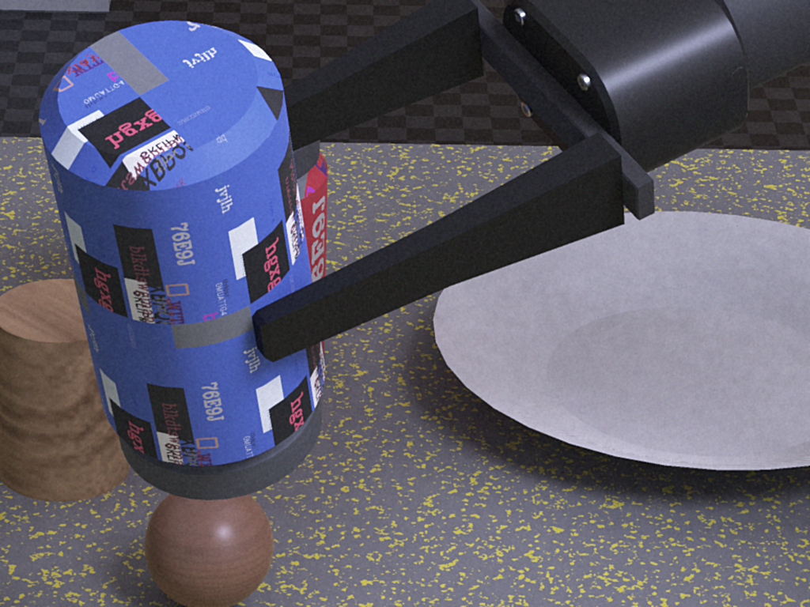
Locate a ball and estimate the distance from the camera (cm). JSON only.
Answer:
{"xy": [208, 549], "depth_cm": 105.1}

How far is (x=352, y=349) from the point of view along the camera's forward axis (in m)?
1.239

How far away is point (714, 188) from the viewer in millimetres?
1374

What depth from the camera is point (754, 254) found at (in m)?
1.284

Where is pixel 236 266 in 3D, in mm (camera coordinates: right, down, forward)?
(-45, -10, 857)

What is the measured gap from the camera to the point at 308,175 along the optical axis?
1.172 m

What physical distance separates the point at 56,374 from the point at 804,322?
312 millimetres

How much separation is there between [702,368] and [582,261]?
7.8cm

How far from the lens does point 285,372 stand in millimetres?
897

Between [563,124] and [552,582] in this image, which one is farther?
[552,582]

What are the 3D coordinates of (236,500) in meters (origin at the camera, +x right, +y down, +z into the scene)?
(-0.055, 0.065, 1.062)

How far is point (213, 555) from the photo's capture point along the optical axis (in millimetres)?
1052

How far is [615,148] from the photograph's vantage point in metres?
0.906

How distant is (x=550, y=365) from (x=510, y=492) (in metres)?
0.088

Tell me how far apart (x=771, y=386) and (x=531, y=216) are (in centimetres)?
34.3

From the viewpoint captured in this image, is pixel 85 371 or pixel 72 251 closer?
pixel 72 251

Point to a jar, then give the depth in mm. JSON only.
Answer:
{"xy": [185, 252], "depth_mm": 847}

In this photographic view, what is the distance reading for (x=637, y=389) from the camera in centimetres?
121.0

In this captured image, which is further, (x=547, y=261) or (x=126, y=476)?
(x=547, y=261)
